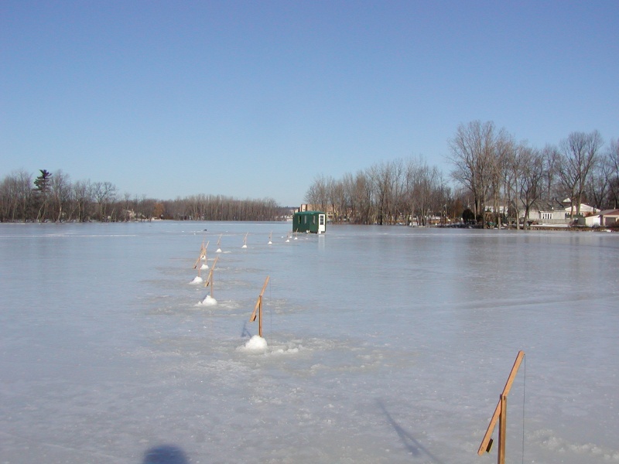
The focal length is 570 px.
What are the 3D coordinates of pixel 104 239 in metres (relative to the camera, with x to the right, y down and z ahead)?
(-14.45, 0.52, 39.97)

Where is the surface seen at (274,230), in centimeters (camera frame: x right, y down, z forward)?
(-412, -14, 6650)

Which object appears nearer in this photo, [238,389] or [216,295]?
[238,389]

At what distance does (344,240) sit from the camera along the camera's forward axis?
40.5 metres

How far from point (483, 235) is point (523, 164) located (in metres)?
28.9

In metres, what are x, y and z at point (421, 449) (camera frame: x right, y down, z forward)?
(0.85, 1.65, 4.31)

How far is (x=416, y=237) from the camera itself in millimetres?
47344

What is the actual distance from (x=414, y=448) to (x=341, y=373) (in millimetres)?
2083

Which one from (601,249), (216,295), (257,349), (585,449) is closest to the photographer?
(585,449)

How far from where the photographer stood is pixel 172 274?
1667 centimetres

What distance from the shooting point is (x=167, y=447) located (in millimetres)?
4316

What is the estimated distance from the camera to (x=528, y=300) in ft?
39.1

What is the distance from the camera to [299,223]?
184ft

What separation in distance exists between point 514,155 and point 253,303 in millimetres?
73020

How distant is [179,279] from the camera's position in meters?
15.3

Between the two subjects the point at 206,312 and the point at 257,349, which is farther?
the point at 206,312

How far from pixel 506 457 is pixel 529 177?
3203 inches

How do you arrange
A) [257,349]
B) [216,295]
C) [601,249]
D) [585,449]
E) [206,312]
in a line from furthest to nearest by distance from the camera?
[601,249] > [216,295] > [206,312] > [257,349] > [585,449]

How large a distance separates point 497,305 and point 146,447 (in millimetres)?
8579

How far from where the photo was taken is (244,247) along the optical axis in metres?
30.7

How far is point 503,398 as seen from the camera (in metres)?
3.38

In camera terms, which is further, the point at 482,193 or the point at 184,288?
the point at 482,193

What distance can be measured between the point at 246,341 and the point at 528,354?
3726 millimetres
